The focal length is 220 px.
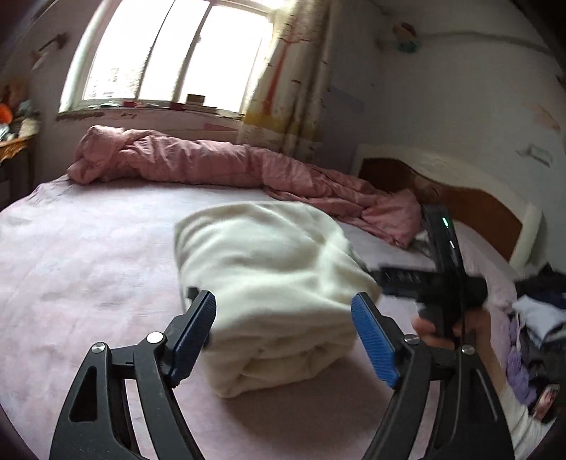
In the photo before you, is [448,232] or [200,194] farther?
[200,194]

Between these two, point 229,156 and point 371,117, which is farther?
point 371,117

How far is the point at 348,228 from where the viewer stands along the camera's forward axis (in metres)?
0.84

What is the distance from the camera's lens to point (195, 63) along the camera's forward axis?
1.02m

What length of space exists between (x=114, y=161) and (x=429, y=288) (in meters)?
1.03

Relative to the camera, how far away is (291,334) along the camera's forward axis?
165 mm

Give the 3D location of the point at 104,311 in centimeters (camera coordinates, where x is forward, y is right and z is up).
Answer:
(20.3, -23.3, -9.9)

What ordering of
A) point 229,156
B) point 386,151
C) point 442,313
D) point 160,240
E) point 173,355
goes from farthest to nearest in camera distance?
1. point 386,151
2. point 229,156
3. point 160,240
4. point 442,313
5. point 173,355

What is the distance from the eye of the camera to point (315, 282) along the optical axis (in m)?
0.19

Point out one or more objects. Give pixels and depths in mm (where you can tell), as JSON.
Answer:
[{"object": "wooden headboard", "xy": [477, 209]}, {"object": "crumpled pink duvet", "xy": [212, 166], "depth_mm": 930}, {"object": "pink bed sheet", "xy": [88, 254]}, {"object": "cream garment", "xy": [276, 269], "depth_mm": 206}]

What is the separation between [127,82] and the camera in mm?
860

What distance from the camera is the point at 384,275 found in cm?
18.3

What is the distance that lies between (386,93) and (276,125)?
1.05 meters

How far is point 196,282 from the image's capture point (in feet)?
0.64

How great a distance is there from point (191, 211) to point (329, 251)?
0.51 metres

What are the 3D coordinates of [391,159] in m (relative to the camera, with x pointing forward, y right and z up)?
(1.369, 0.798, 0.562)

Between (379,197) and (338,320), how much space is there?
931 mm

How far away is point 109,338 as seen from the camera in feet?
0.56
